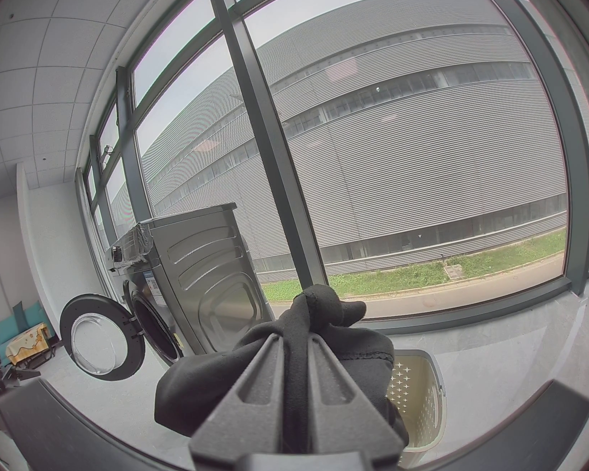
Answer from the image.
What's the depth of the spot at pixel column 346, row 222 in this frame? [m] 0.817 m.
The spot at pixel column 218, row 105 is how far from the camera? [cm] 91.8 cm.
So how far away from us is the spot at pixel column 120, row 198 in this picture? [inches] 65.2 in.
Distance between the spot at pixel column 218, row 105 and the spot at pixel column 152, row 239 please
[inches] 36.8 in.
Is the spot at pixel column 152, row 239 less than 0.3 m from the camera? No.
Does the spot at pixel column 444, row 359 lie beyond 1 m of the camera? No.
